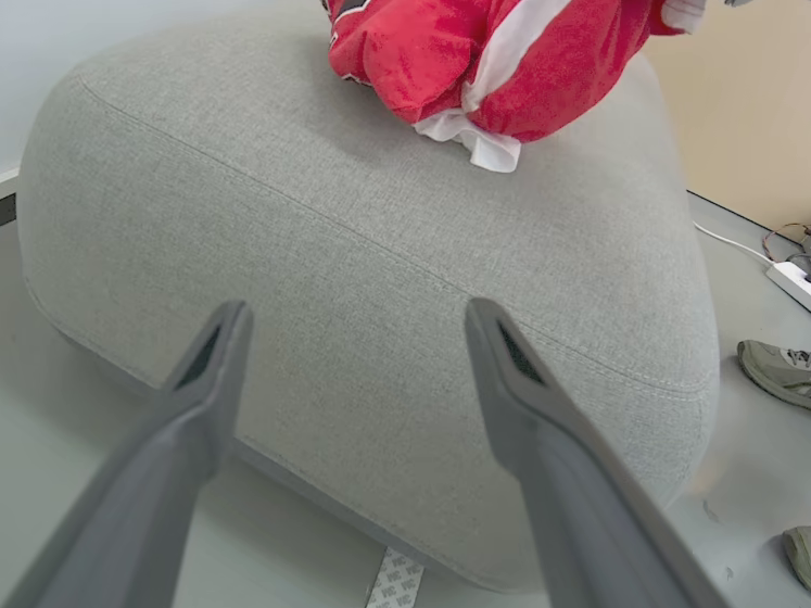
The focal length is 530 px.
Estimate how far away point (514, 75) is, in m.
0.345
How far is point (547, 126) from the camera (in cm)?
37.3
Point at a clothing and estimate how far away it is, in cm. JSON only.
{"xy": [573, 12], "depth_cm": 31.5}
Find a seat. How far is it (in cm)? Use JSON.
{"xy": [356, 217], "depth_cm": 34.6}
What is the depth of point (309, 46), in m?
0.457
